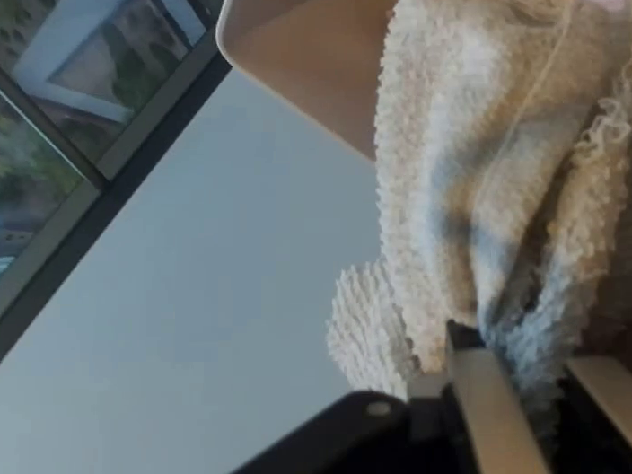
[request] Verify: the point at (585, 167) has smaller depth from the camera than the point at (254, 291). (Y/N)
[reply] Y
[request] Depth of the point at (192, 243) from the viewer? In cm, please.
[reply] 104.9 centimeters
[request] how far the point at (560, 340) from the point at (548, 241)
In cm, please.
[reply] 2.0 centimeters
